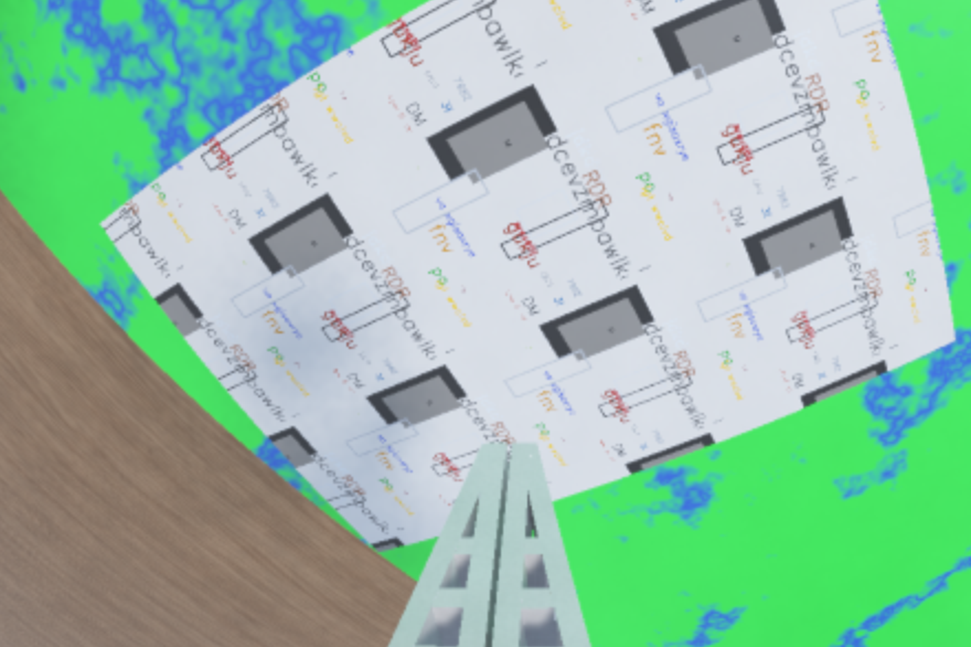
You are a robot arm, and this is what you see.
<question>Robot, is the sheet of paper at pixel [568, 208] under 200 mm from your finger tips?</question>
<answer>yes</answer>
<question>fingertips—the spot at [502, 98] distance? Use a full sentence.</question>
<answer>The separation between the fingertips and the spot at [502, 98] measures 128 mm.</answer>
